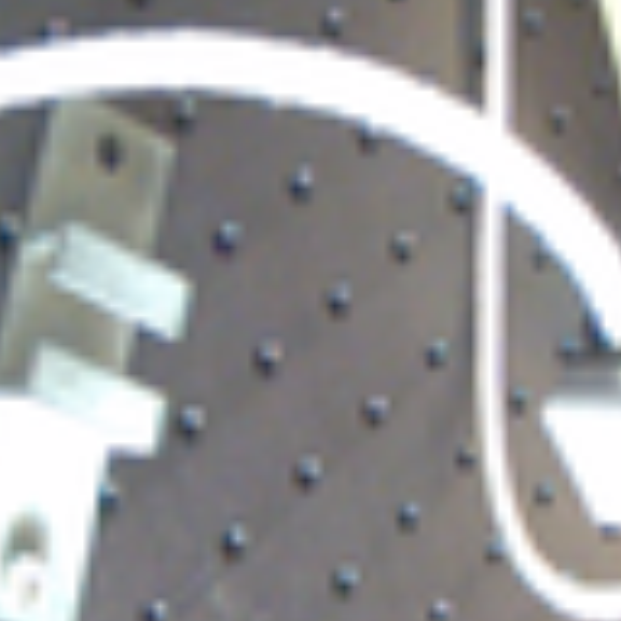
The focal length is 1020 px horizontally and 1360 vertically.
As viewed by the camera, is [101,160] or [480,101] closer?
[101,160]

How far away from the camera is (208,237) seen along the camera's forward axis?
247mm

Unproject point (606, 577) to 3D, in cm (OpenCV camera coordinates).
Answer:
(10.0, 6.7, 32.8)

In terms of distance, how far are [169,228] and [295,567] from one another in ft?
0.238

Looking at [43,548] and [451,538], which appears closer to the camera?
[43,548]

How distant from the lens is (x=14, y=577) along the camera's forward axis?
210 mm

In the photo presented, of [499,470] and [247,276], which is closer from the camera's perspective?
[247,276]

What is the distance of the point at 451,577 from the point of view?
0.945ft

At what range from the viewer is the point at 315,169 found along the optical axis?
10.46 inches

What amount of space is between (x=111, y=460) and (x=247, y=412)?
3.8 centimetres

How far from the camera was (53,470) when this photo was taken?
8.55 inches

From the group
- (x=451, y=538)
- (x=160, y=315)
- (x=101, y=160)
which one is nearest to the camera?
(x=160, y=315)

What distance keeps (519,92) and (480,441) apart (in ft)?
0.273

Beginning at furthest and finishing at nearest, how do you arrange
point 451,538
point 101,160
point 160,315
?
1. point 451,538
2. point 101,160
3. point 160,315

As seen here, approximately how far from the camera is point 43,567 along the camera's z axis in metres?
0.215

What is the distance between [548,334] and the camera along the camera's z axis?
31.6 cm

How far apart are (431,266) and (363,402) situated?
38mm

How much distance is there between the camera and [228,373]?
0.815ft

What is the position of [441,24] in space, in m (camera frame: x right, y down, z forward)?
(0.038, -0.063, 0.294)

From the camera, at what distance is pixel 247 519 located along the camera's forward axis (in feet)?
0.820

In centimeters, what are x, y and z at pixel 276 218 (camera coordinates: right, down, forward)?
(-0.9, -1.8, 25.8)

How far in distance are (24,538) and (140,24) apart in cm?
9.4

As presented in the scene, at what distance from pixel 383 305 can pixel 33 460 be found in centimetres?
10.4
